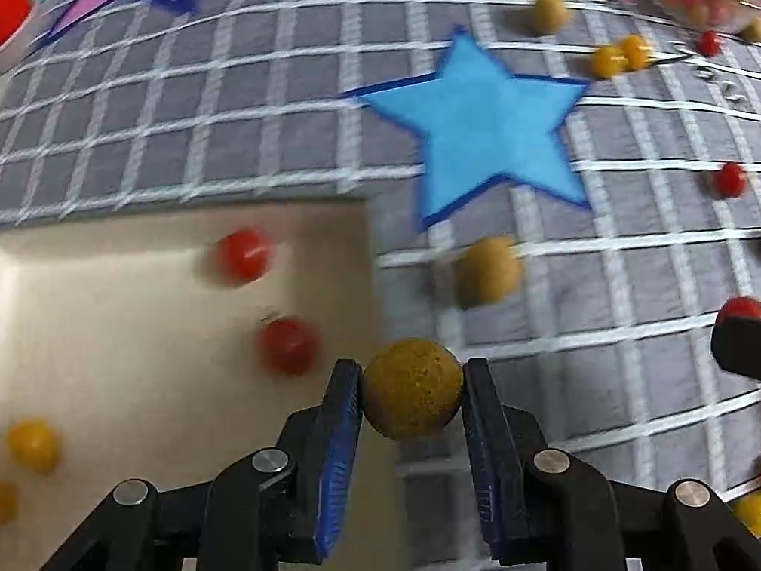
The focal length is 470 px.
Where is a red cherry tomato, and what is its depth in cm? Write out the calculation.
Position in the image: (287, 342)
Endpoints: (288, 316), (288, 376)
Apparent size = 376 - 316 = 60 px
True size ≈ 2.2 cm
Depth = focal length × true size / apparent size = 470 × 2.2 / 60 = 17.2 cm
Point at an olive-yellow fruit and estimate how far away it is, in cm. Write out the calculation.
Position in the image: (413, 379)
Endpoints: (362, 389), (461, 389)
Apparent size = 461 - 362 = 99 px
True size ≈ 2.4 cm
Depth = focal length × true size / apparent size = 470 × 2.4 / 99 = 11.4 cm
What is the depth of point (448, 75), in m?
0.24
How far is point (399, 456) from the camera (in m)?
0.16
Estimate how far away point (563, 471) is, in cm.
7.3
